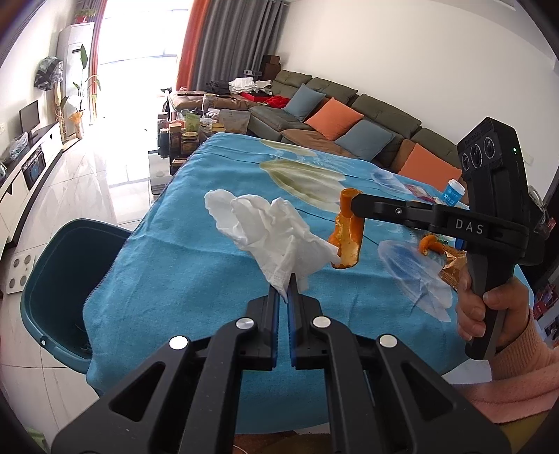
The estimated depth of the tabletop at x=182, y=265 from the camera is 6.5in.
The spot at x=310, y=180 lies at roughly 13.3in from the camera.
The crumpled tissue at x=266, y=227 lies at roughly 5.0in from the camera.
Judging by eye, the spot at x=396, y=301 is 7.6in from the camera.
The distance from the camera to the spot at x=117, y=325 is 4.3in.
Comparing the spot at x=232, y=139 and the spot at x=420, y=103, the more distant object is the spot at x=420, y=103.
The range from the camera to the spot at x=208, y=299 is 5.9in.
distance from the tabletop at x=182, y=265 to the crumpled tissue at x=266, y=227 is roughly 3.5in
